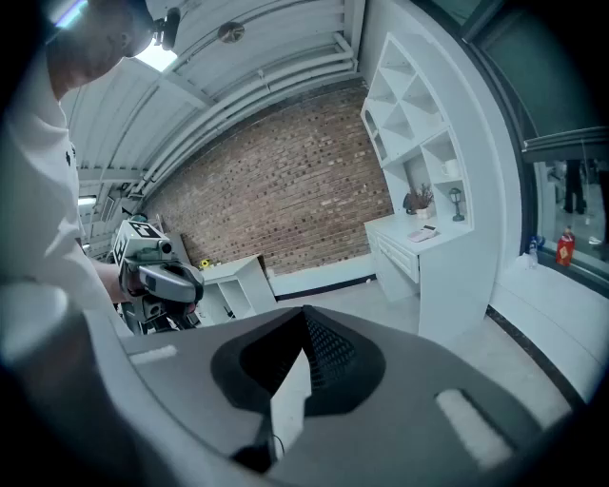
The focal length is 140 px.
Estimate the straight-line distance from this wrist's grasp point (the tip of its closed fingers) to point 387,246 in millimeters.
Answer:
985

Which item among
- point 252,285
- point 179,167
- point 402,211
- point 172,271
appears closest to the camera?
point 172,271

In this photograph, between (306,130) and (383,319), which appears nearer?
(383,319)

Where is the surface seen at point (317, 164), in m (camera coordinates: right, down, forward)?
(0.147, -0.867, 1.561)

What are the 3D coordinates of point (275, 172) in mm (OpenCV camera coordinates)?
(-357, -808, 1653)

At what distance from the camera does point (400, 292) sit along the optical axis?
1.21 metres

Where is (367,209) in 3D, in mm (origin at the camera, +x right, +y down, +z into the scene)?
(738, -338, 1589)

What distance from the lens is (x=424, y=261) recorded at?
0.54 meters

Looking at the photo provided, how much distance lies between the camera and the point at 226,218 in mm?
1890

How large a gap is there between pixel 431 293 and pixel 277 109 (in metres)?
2.34

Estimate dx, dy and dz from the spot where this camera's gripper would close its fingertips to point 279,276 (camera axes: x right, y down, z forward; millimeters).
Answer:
(-345, 470, 1834)

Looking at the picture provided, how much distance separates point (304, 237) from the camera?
1.78 meters

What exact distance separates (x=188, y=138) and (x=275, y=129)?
1.23 m

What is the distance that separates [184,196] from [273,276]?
6.552 feet

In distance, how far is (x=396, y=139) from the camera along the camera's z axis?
1.01 meters

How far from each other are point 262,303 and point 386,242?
156.9 centimetres

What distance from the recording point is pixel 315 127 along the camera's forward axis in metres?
1.46

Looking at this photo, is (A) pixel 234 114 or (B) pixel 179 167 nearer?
(A) pixel 234 114

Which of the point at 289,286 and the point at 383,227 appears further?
the point at 289,286

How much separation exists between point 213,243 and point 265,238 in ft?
2.98

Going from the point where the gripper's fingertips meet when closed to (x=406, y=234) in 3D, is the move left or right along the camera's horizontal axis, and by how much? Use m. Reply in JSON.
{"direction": "right", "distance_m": 0.616}

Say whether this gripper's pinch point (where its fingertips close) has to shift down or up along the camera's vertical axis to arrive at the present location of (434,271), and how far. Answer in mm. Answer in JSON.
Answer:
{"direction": "down", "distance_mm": 103}

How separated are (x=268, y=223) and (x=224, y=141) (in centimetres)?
135.7

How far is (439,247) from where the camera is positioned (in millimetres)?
511

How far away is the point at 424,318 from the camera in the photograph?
588 mm

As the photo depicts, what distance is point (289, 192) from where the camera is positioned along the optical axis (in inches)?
66.29

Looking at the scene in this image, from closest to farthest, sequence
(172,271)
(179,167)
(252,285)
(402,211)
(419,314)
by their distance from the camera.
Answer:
(172,271) → (419,314) → (402,211) → (252,285) → (179,167)
